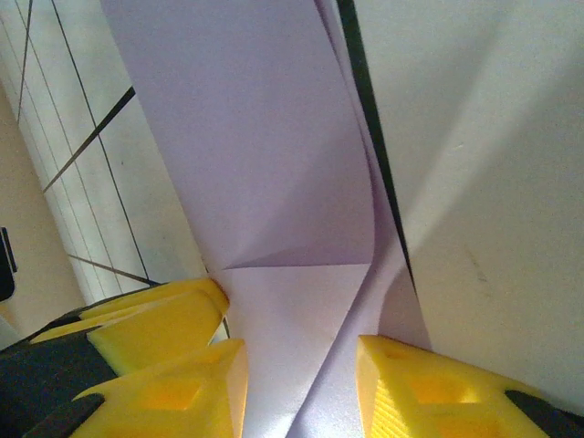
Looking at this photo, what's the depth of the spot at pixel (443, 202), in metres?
About 0.065 metres
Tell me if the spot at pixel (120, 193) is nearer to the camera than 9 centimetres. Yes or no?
No
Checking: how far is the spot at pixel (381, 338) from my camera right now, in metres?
About 0.086 metres
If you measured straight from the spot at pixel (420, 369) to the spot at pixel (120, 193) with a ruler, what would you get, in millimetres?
About 205 millimetres
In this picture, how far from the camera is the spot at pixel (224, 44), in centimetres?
About 9.8 centimetres
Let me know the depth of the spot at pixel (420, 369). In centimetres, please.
About 7.1 centimetres
